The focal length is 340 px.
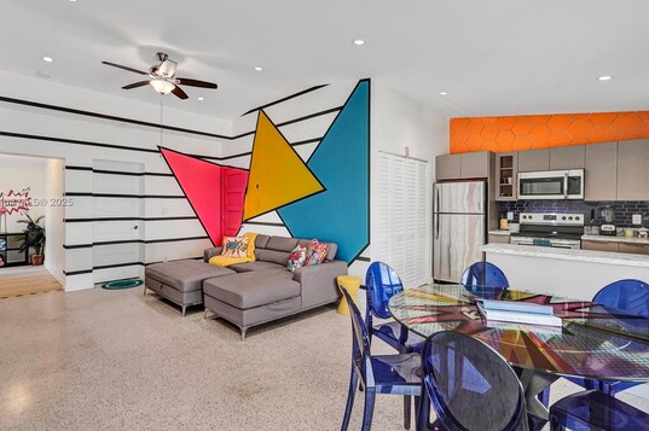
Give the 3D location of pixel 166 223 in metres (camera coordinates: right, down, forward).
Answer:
(-3.06, 0.16, 6.41)

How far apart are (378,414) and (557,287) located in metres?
2.00

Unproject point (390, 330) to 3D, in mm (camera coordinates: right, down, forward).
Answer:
(481, 844, 2602)

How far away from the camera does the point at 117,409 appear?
2352 millimetres

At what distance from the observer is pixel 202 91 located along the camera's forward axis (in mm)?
5222

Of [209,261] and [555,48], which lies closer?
[555,48]

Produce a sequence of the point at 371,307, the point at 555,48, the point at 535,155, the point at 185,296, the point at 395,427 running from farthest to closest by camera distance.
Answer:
the point at 535,155
the point at 185,296
the point at 555,48
the point at 371,307
the point at 395,427

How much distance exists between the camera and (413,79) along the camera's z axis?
441 centimetres

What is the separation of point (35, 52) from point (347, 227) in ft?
14.5

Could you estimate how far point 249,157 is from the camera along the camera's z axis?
6.41 metres

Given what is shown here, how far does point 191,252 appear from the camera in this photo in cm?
681

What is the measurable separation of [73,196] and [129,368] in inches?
148

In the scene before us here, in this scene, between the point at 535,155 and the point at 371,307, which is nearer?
the point at 371,307

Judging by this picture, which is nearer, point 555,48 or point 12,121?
point 555,48

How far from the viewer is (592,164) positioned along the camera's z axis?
5004 mm

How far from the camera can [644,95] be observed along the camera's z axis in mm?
4366

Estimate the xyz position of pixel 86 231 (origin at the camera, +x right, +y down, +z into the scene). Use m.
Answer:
(-3.95, 0.26, 5.44)

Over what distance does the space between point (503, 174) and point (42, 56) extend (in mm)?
6705

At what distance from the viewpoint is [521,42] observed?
127 inches

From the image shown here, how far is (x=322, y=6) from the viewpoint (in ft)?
9.14

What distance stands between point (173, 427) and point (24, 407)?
113 centimetres

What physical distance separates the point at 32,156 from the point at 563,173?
25.9 ft

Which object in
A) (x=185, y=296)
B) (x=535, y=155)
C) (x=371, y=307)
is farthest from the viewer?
(x=535, y=155)
